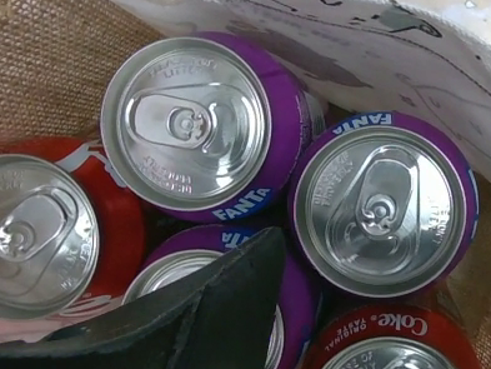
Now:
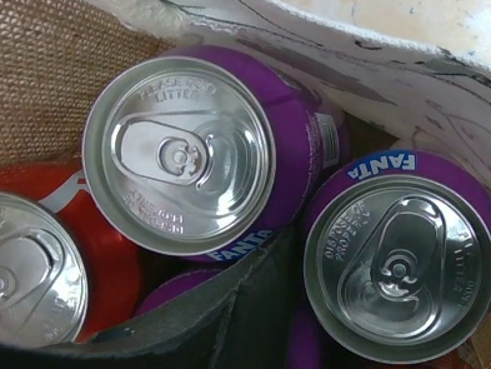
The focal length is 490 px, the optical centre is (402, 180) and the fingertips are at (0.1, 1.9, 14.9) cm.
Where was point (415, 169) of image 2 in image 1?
[391, 123]
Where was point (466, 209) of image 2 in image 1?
[437, 155]
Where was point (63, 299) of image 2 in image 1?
[76, 251]
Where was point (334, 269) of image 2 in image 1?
[322, 215]
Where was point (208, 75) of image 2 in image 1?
[209, 53]
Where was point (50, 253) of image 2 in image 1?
[65, 210]
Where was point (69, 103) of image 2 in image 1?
[77, 88]
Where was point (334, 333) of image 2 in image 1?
[323, 272]
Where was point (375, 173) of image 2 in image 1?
[356, 128]
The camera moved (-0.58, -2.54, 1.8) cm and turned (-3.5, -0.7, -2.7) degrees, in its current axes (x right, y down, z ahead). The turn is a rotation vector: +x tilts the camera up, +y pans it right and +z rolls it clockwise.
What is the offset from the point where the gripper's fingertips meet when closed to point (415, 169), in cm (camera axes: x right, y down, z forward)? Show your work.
In image 1: (391, 123)
Lens distortion: small
Corrected for the turn = (391, 123) rotated by (3.5, 0.7, 2.7) degrees = (400, 92)
Parallax in y = 92 - 169 = -77 px
Pixels from centre = 92 - 180 = -88 px
Depth = (focal length × move down - pixels from centre × move ahead) / parallax = (490 × (-2.54) - (-88) × 1.8) / (-77) = (-1244.6 - (-158.4)) / (-77) = -1086.2 / (-77) = 14.1 cm
Right of the camera = (x - centre x) × depth / focal length = (415 - 402) × 14.1 / 490 = 0.4 cm
Down from the camera = (y - centre y) × depth / focal length = (169 - 180) × 14.1 / 490 = -0.3 cm
Offset = (right, down, depth) - fingertips = (0.4, -0.3, 14.1) - (0.1, 1.9, 14.9) = (0.3, -2.2, -0.8) cm
Would closing now pinch that exact spot? no
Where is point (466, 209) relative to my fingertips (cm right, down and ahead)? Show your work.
In image 1: (437, 155)
Lens distortion: small
Corrected for the turn = (437, 155) rotated by (3.5, 0.7, 2.7) degrees = (445, 127)
Parallax in y = 127 - 209 = -82 px
Pixels from centre = 127 - 180 = -53 px
Depth = (focal length × move down - pixels from centre × move ahead) / parallax = (490 × (-2.54) - (-53) × 1.8) / (-82) = (-1244.6 - (-95.4)) / (-82) = -1149.2 / (-82) = 14.0 cm
Right of the camera = (x - centre x) × depth / focal length = (466 - 402) × 14.0 / 490 = 1.8 cm
Down from the camera = (y - centre y) × depth / focal length = (209 - 180) × 14.0 / 490 = 0.8 cm
Offset = (right, down, depth) - fingertips = (1.8, 0.8, 14.0) - (0.1, 1.9, 14.9) = (1.7, -1.1, -0.9) cm
Would closing now pinch that exact spot? maybe
